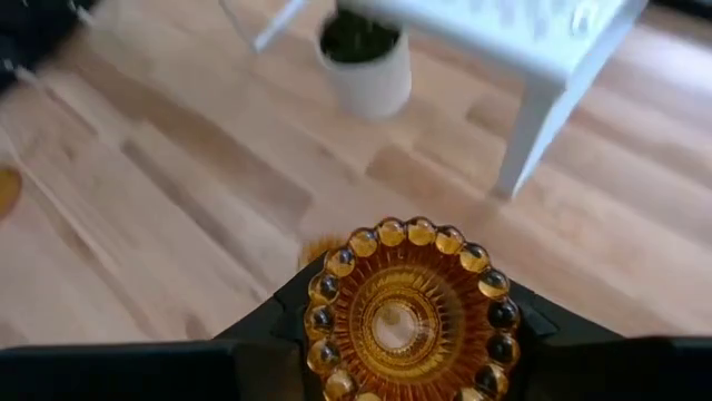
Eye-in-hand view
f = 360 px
What depth would a depth sensor at the camera report for the amber holder at pixel <403, 318> (inches)? Answer in a sentence.
Answer:
The camera sees the amber holder at pixel <403, 318> at a depth of 2.9 inches.
From this vantage point, how far off is the surface at <201, 287> (inches)? Answer in a sentence.
Answer:
Along the camera's viewing axis, the surface at <201, 287> is 12.8 inches out.
How far apart, point to point, are the surface at <599, 328> and the surface at <201, 287> (inches)? Answer in a sentence.
Answer:
A straight line from the surface at <599, 328> to the surface at <201, 287> would be 12.9 inches long.
The surface at <470, 95> and the surface at <513, 294>: which is further from the camera? Answer in a sentence.
Answer:
Given the surface at <470, 95> and the surface at <513, 294>, the farther one from the lens is the surface at <470, 95>.
If I drew a straight line from the amber holder at pixel <403, 318> to the surface at <470, 95>, how long would it be (inches)? Answer in a sentence.
Answer:
The Euclidean distance from the amber holder at pixel <403, 318> to the surface at <470, 95> measures 11.9 inches.
Of the surface at <501, 49> and the surface at <630, 236>, which is a longer way from the camera? Answer in a sentence.
Answer:
Measured from the camera, the farther of the surface at <501, 49> and the surface at <630, 236> is the surface at <630, 236>.
From this vantage point, how far off is the surface at <255, 312> (inches)? Answer in a sentence.
Answer:
The scene depth at the surface at <255, 312> is 2.6 inches.
Quick one: depth of the surface at <599, 328> (inches)? Answer in a sentence.
Answer:
The surface at <599, 328> has a depth from the camera of 2.4 inches.
